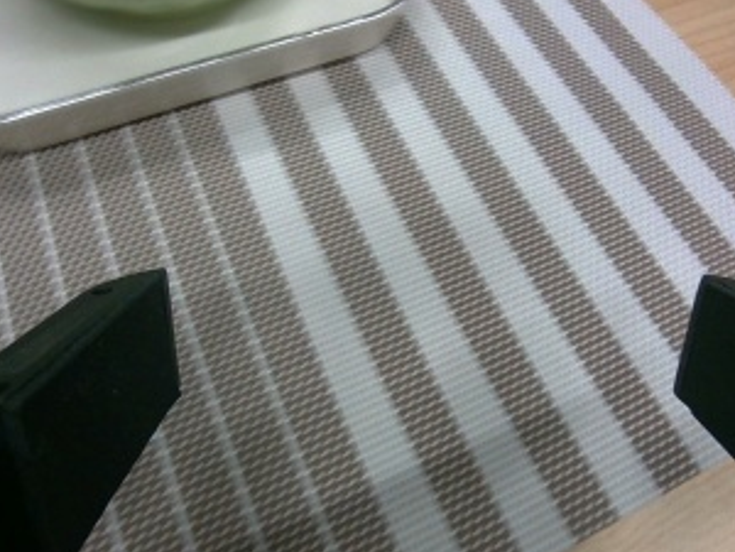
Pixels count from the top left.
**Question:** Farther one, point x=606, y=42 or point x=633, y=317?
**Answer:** point x=606, y=42

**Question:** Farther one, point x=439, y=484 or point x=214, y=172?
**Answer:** point x=214, y=172

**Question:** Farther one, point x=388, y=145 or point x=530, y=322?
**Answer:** point x=388, y=145

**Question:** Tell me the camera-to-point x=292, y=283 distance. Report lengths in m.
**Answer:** 0.132

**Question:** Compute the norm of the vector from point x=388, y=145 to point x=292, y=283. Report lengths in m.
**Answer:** 0.050

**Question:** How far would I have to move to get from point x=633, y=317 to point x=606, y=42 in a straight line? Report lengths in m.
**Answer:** 0.098

